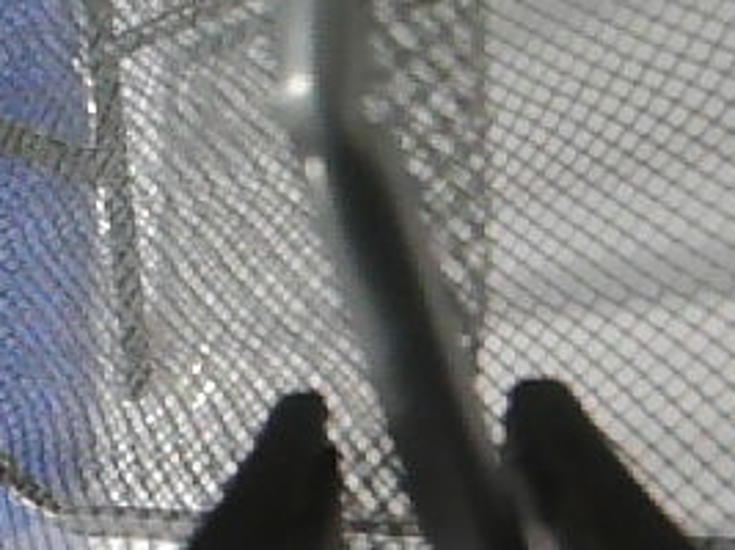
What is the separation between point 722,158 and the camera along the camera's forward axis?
21.3cm

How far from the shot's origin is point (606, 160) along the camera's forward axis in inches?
9.11

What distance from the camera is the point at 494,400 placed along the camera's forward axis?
25.6cm

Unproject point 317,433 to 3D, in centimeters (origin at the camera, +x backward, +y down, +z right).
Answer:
(-10.7, 1.2, -0.4)

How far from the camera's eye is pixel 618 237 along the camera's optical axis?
0.231 metres

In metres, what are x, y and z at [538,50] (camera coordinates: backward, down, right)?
(-0.243, -0.041, 0.031)

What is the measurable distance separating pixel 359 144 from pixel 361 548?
6.6cm

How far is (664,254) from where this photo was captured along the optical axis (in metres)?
0.225

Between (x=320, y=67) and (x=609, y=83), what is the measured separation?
0.164 meters

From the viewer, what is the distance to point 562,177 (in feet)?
0.782

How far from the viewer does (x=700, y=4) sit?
0.214 metres

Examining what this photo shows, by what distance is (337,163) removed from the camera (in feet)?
0.239

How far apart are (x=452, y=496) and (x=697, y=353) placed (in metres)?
0.143

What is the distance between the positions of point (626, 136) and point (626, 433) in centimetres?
5.0

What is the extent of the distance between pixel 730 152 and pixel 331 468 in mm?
129

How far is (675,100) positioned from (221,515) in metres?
0.145

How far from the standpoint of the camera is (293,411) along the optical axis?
109 millimetres

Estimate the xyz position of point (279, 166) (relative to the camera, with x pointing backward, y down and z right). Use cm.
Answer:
(-28.7, -2.3, -1.9)
